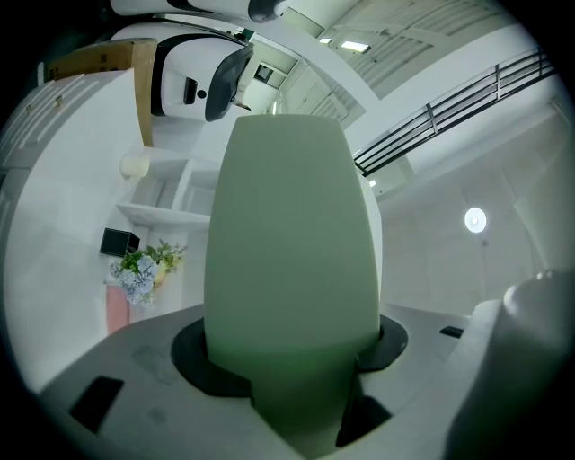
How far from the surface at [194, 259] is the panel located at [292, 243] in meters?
0.718 m

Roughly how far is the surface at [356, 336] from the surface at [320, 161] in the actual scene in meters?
0.101 m

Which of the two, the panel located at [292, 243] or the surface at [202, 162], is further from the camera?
the surface at [202, 162]

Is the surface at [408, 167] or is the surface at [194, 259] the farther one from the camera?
the surface at [408, 167]

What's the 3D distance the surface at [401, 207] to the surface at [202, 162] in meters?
4.495 m

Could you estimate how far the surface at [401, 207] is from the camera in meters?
3.198 m

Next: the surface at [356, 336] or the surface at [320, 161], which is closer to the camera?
the surface at [356, 336]

